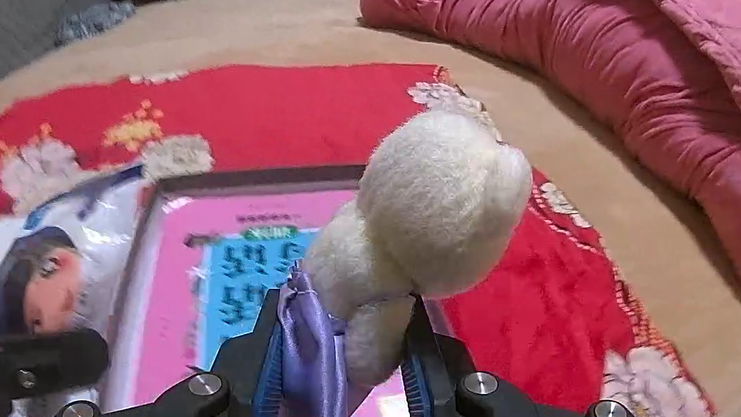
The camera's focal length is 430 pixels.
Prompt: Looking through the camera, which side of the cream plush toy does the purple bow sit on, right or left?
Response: left

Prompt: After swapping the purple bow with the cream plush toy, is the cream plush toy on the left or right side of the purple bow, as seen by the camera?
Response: left

